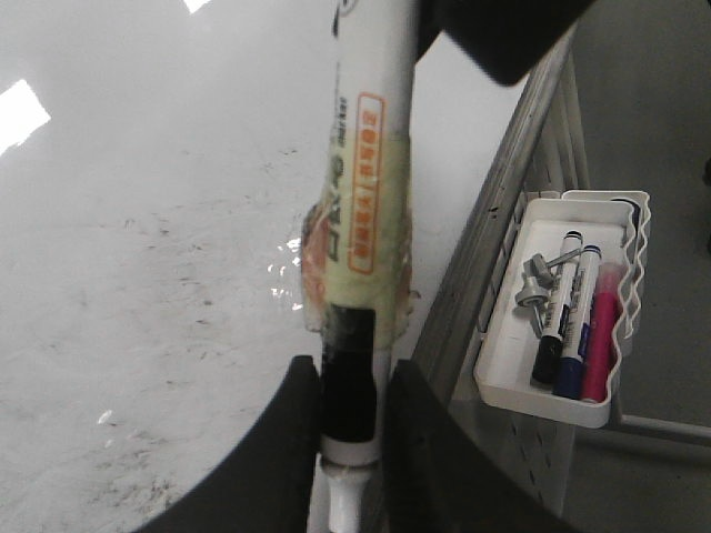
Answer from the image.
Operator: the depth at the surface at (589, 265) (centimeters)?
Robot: ~43.7 cm
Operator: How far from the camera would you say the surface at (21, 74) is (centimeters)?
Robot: ~20.1 cm
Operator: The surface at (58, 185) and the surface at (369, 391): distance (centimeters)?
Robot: ~14.4 cm
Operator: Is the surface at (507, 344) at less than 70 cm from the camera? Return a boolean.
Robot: true
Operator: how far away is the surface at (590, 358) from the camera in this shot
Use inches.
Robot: ~14.8 in
